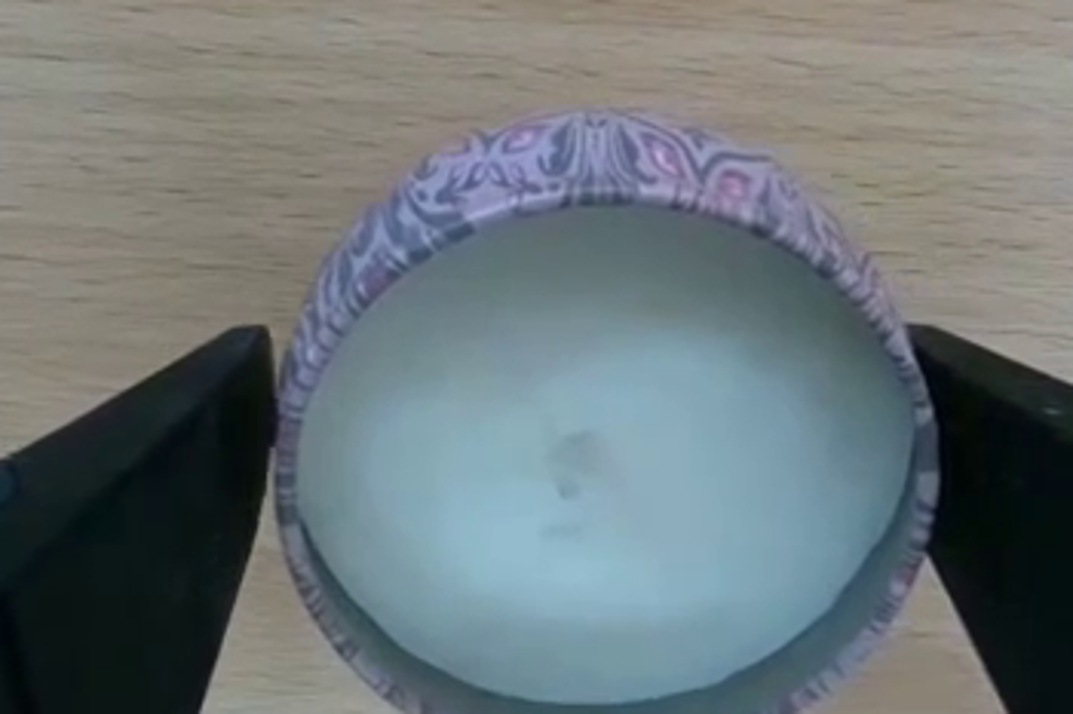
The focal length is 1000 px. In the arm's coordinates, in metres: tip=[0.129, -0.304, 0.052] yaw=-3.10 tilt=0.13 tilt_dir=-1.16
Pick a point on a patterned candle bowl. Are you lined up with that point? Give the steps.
Patterned candle bowl: at (611, 476)
Where the gripper would land: (603, 379)
Gap right in the picture: about 0.000 m
Gap up in the picture: about -0.003 m
Picture right, in the arm's axes = (cos(yaw), sin(yaw)) = (cos(-3.10), sin(-3.10)) = (-0.999, -0.042)
Picture up, in the arm's axes = (-sin(yaw), cos(yaw)) = (0.042, -0.999)
Move = gap right * picture right + gap up * picture up = 0.000 * (-0.999, -0.042) + (-0.003) * (0.042, -0.999) = (0.000, 0.003) m
New position = tip + move = (0.129, -0.304) + (0.000, 0.003) = (0.129, -0.301) m
Distance to move = sqrt(0.000^2 + 0.003^2) = 0.003 m
Lined up (within 0.02 m)? 0.003 < 0.02, so yes
